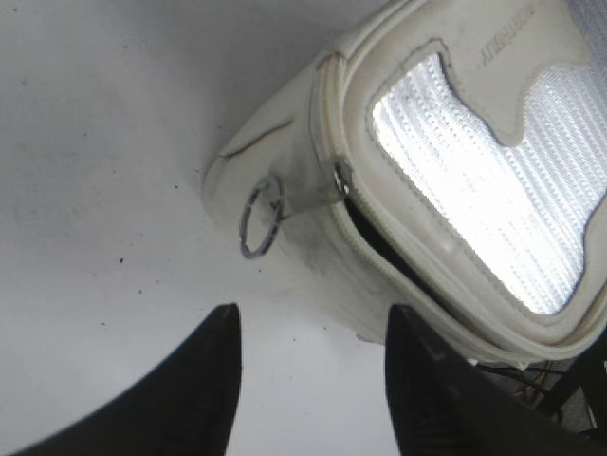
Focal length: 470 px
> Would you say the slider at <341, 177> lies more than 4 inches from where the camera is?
yes
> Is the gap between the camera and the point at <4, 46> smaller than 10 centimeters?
no
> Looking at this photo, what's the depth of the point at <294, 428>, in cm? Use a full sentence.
Seen from the camera, the point at <294, 428> lies at a depth of 27.1 centimeters.
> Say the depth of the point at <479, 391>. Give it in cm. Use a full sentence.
In camera coordinates, the point at <479, 391> has a depth of 7.9 centimeters.
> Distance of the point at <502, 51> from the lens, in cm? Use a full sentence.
Measured from the camera, the point at <502, 51> is 17.2 centimeters away.
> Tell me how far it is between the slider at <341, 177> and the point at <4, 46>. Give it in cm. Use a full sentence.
The 3D distance between the slider at <341, 177> and the point at <4, 46> comes to 18.9 centimeters.
